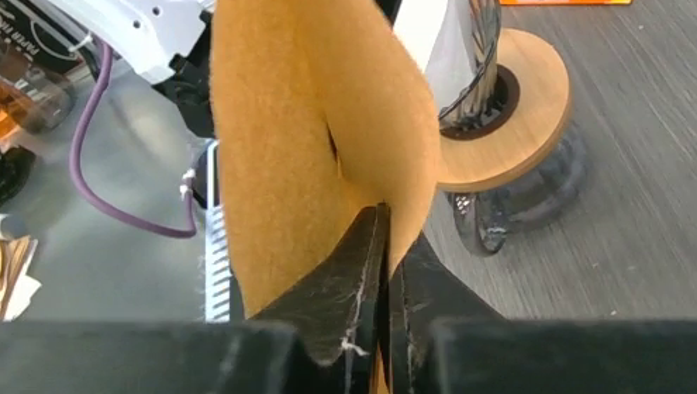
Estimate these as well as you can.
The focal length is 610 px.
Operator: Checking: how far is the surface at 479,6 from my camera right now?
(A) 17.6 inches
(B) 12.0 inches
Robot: (B) 12.0 inches
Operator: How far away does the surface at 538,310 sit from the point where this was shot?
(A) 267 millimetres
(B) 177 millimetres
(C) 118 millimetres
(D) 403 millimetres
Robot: (D) 403 millimetres
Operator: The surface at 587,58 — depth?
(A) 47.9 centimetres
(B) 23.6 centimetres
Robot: (A) 47.9 centimetres
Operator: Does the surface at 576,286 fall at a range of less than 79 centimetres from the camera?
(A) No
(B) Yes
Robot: (B) Yes
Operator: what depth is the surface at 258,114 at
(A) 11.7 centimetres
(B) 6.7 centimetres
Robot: (A) 11.7 centimetres
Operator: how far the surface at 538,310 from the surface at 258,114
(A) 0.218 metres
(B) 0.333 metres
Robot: (B) 0.333 metres
